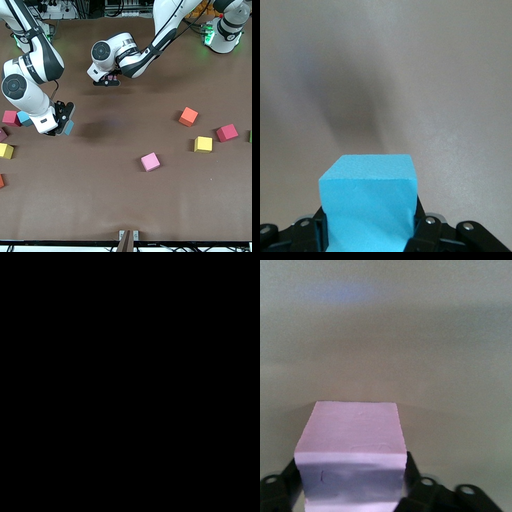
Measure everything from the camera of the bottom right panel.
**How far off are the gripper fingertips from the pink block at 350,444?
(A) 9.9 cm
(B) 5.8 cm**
(B)

